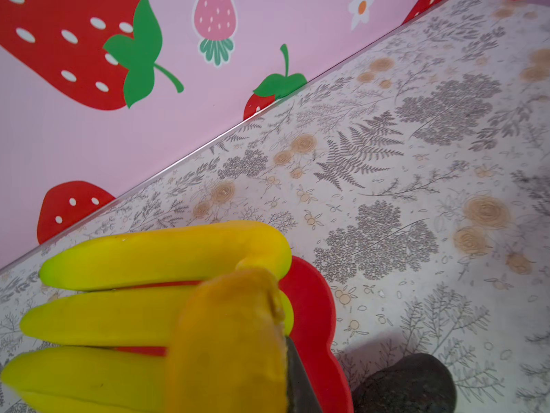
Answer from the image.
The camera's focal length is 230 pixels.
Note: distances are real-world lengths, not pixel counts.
I'm wondering how far the spot at pixel (78, 21) is from the spot at pixel (237, 189). Round it. 26 cm.
Depth reading at the spot at pixel (78, 21)? Round it. 27 cm.
closer to camera: the spot at pixel (237, 189) or the spot at pixel (452, 175)? The spot at pixel (452, 175).
How far into the scene is the spot at pixel (338, 326), counting from the camera? Round it. 23 cm.
How far is the spot at pixel (95, 231) from the spot at pixel (474, 226)? Round it. 54 cm.
what depth is the spot at pixel (474, 226) at
Round it. 25 cm.
depth of the spot at pixel (449, 68)
Round it. 38 cm.
